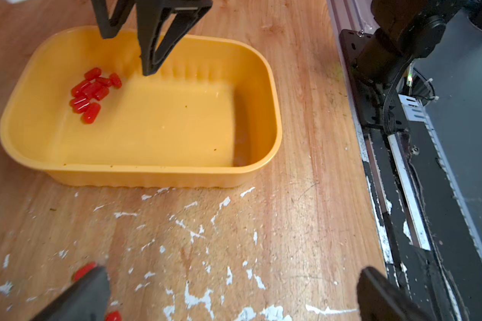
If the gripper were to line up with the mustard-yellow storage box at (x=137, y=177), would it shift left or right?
left
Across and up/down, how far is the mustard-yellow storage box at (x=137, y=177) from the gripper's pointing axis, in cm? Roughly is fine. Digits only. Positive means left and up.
[8, -5]
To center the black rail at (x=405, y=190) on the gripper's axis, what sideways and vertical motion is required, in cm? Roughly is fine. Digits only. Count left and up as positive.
[-22, -11]
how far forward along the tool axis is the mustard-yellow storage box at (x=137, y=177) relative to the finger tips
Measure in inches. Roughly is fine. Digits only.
5
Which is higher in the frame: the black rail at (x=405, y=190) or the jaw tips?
the black rail at (x=405, y=190)
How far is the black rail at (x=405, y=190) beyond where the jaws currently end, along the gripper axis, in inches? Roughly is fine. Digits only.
7
